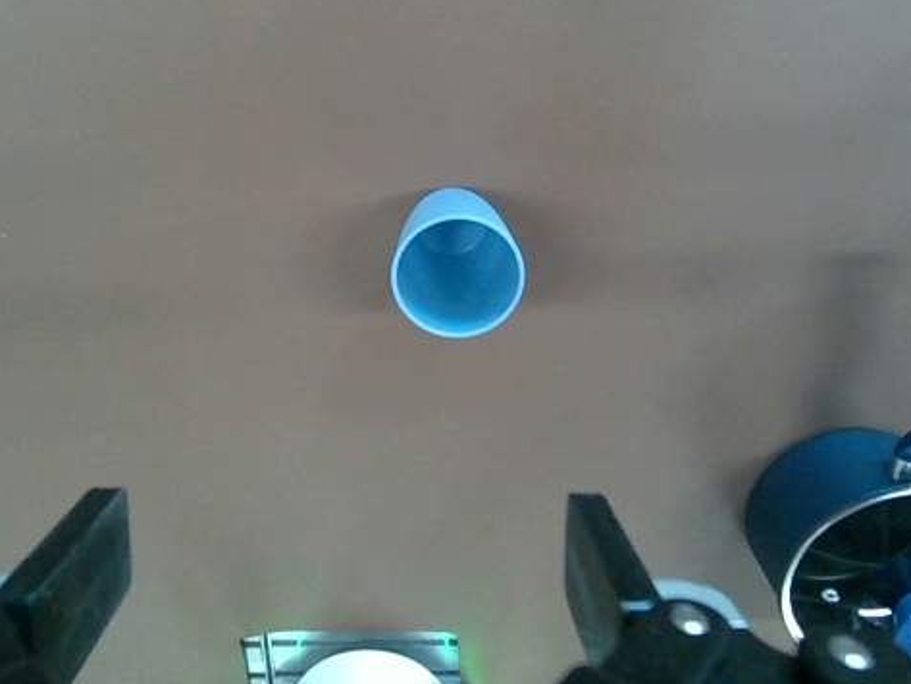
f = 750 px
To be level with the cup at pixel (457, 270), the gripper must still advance 36.1 centimetres.
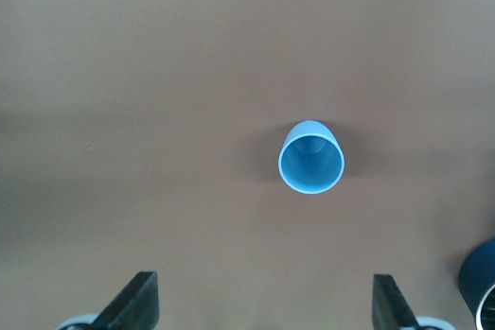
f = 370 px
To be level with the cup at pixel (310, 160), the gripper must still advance 36.3 centimetres.
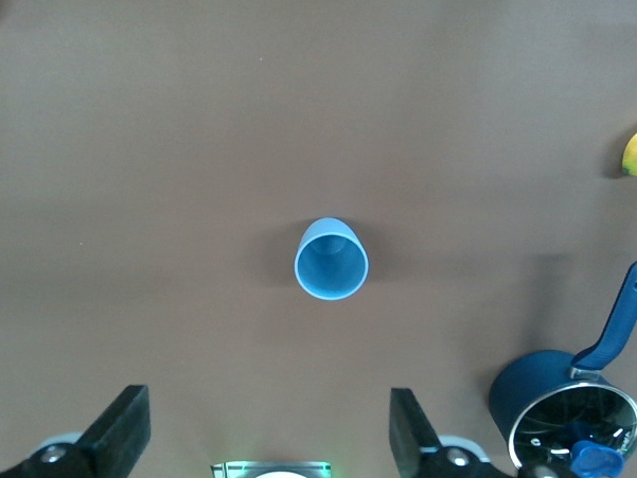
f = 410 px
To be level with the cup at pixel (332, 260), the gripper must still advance 36.6 centimetres.
